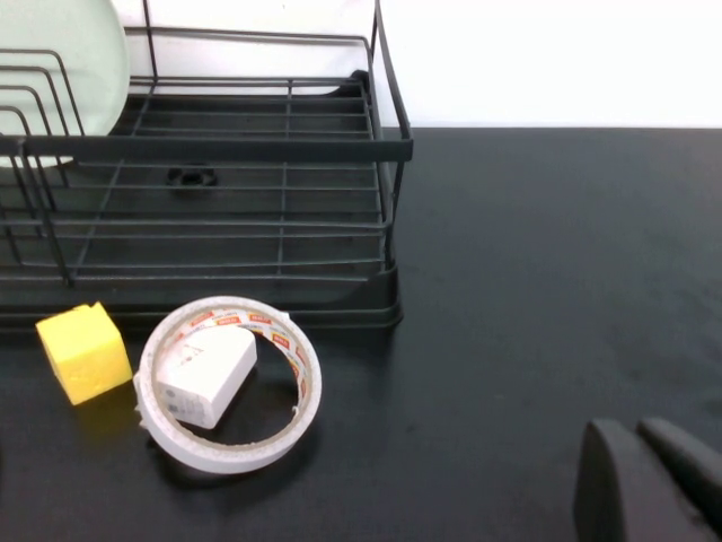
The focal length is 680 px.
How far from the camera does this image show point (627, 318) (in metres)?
0.47

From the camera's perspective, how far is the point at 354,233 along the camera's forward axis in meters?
0.51

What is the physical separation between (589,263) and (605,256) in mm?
17

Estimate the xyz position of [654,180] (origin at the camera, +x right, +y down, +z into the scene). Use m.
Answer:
(0.262, -0.093, 0.610)

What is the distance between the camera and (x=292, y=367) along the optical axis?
40.6 cm

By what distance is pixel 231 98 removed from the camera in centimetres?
66.0

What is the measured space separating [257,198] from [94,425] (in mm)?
227

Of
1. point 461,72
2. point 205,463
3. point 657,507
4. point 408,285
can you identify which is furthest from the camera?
point 461,72

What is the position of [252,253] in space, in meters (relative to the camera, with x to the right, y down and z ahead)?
(-0.076, -0.023, 0.487)

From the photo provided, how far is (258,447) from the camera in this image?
1.148 ft

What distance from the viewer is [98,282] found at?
44.0 centimetres

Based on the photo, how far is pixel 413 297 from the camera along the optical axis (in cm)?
47.3

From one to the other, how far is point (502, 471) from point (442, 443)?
3.5 centimetres

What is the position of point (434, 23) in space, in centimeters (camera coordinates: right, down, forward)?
(7.1, -24.5, 64.3)

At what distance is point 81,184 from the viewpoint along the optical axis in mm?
540

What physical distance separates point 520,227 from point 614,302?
0.10m

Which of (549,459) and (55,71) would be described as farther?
(55,71)

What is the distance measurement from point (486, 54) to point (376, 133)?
174 millimetres

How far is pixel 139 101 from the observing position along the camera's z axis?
64.1cm

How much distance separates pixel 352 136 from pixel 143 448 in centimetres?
35.2

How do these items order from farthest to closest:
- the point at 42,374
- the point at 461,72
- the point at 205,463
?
the point at 461,72 → the point at 42,374 → the point at 205,463

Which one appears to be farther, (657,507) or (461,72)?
(461,72)

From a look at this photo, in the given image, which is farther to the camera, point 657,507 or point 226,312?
point 226,312
